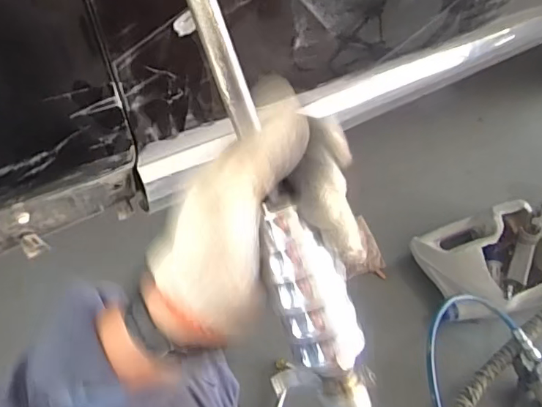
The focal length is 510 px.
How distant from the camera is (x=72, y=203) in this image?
73.0 cm

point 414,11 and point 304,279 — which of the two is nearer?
point 304,279

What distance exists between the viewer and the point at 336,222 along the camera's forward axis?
28.5 cm

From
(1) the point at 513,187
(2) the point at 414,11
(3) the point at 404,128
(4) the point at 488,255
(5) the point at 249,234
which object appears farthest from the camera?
(3) the point at 404,128

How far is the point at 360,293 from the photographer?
1.308 m

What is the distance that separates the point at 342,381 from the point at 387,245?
1406mm

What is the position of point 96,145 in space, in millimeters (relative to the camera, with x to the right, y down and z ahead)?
(-198, -66, 588)

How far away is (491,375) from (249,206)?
945 millimetres

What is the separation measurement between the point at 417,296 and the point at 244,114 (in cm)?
101.8

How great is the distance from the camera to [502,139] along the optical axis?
1.496 metres

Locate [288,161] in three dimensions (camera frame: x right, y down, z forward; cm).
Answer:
(0.9, -2.2, 26.9)

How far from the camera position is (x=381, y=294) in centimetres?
127.5

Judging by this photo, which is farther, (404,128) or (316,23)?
(404,128)

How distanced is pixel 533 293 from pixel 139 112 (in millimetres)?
1059

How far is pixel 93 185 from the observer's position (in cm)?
71.8

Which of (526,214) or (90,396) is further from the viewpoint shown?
(526,214)

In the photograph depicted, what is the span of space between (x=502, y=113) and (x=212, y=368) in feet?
4.242

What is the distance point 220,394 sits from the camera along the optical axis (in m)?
0.603

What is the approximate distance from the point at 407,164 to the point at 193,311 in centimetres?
141.0

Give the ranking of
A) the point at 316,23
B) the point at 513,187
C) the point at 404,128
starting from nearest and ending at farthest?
the point at 316,23 < the point at 513,187 < the point at 404,128

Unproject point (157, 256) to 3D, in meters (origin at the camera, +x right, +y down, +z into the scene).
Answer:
(-0.067, 0.031, 0.302)

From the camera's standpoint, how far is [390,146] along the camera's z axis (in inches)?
63.62

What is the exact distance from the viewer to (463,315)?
1.114m
